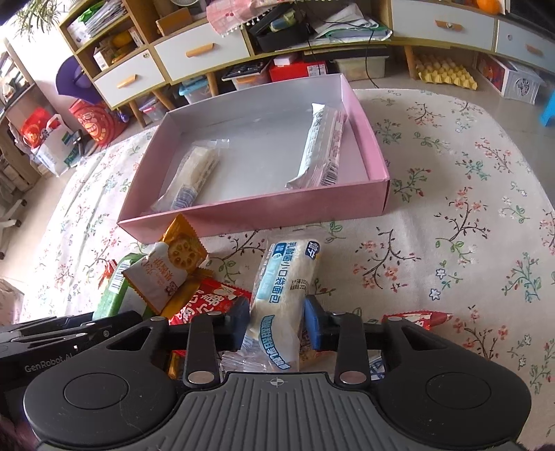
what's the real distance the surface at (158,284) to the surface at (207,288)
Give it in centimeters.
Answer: 4.0cm.
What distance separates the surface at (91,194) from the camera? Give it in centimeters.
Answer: 35.9cm.
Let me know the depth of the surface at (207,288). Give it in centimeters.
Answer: 20.2cm.
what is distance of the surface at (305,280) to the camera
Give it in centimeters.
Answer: 14.0cm.
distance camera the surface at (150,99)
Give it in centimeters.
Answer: 103.4cm.
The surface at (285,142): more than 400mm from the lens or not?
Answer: No.
